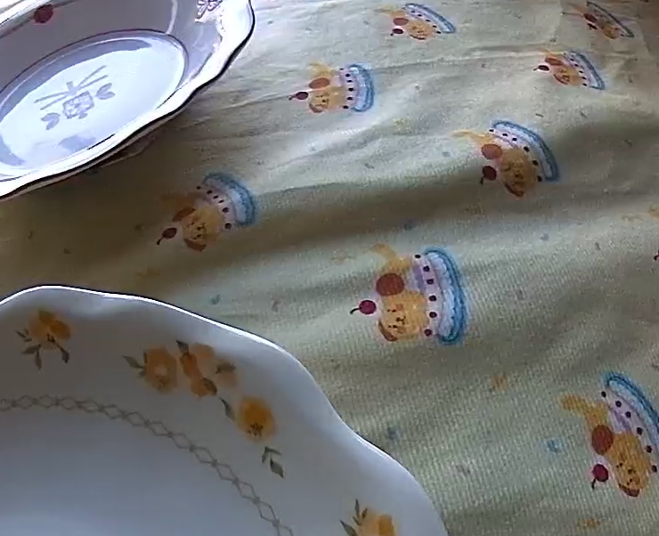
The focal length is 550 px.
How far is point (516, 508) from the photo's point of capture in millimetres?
139

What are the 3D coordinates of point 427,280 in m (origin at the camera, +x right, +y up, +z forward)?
(0.032, -0.003, 0.179)

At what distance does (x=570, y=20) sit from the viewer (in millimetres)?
280

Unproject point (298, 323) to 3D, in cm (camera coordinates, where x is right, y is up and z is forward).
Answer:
(-1.0, -1.7, 17.2)

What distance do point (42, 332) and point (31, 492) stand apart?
0.038 metres

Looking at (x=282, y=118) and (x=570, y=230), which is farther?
(x=282, y=118)

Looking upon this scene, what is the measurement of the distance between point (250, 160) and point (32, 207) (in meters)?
0.095

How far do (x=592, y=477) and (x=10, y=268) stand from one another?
22.2 centimetres

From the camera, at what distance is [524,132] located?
0.705 ft

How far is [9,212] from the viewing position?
211 mm

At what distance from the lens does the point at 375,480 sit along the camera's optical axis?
3.31 inches

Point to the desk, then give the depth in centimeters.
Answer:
[644,257], 18.4 centimeters

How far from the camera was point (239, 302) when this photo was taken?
0.179 meters

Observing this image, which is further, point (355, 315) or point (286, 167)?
point (286, 167)

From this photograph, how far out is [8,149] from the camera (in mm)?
229

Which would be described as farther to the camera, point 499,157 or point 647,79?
point 647,79

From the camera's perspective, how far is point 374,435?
152 mm
